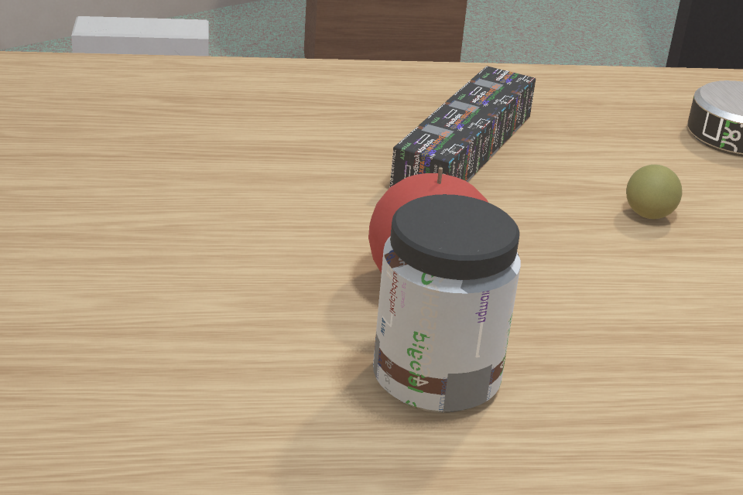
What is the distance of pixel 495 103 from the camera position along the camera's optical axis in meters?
0.93

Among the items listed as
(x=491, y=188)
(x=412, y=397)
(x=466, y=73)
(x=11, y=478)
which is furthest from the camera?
(x=466, y=73)

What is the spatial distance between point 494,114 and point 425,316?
1.099 feet

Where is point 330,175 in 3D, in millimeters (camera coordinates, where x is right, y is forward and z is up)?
(-31, 885, 54)

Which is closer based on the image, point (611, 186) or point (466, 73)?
point (611, 186)

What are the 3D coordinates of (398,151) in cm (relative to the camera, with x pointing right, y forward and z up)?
(1.9, 85.2, 7.0)

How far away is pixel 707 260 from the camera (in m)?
0.82

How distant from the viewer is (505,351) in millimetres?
653

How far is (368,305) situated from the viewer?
73.9 centimetres

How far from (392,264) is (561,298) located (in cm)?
18.1

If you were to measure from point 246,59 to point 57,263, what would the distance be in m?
0.37

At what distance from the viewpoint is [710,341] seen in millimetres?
733

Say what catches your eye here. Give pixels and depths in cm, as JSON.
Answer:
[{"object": "ball", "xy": [654, 191], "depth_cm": 83.8}, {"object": "jar", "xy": [446, 302], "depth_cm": 60.9}]

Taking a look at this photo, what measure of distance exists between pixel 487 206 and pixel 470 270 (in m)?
0.06

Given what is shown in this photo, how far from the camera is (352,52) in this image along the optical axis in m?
2.81

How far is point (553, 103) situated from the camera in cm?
103.1

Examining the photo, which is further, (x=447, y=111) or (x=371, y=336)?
(x=447, y=111)

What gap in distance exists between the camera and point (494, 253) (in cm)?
60.4
